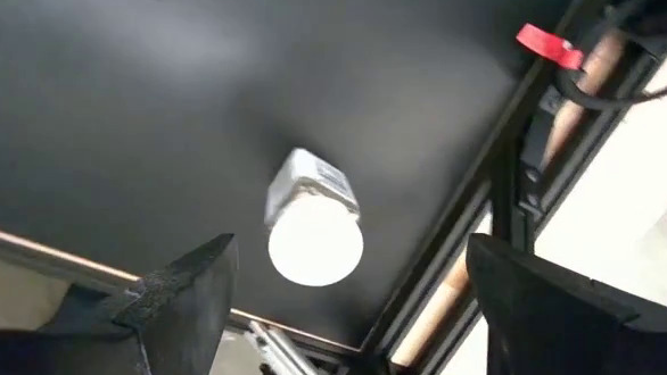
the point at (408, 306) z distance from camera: 33.0 cm
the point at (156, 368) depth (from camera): 6.3 cm
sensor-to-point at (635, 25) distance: 25.4 cm
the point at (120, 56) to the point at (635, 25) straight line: 34.9 cm
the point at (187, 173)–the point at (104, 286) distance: 12.1 cm
